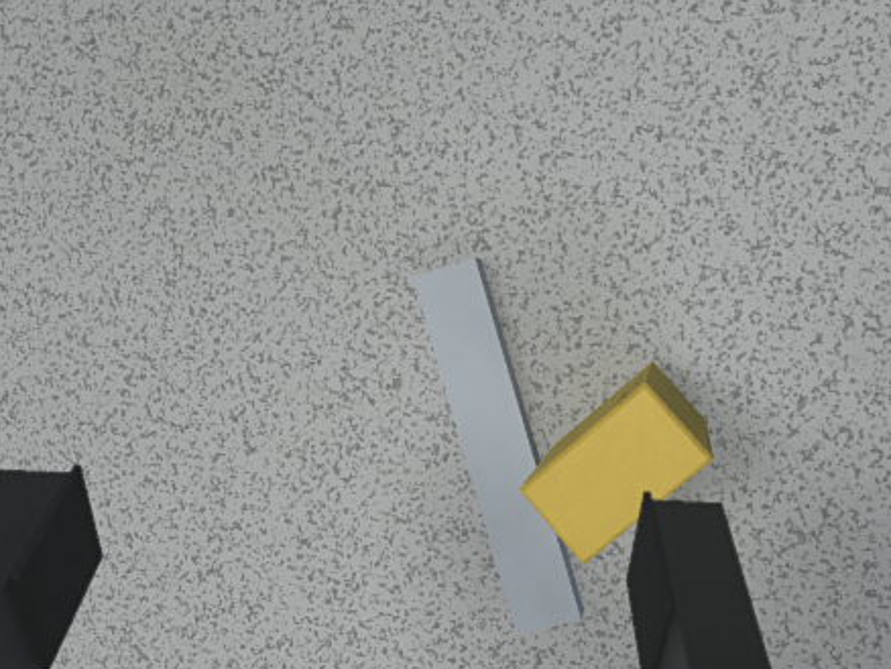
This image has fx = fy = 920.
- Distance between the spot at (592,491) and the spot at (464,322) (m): 0.06 m
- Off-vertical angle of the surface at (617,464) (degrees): 90 degrees
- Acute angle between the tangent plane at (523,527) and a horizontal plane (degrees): 0 degrees
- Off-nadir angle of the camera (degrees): 15 degrees
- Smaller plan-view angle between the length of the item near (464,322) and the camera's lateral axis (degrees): 73 degrees
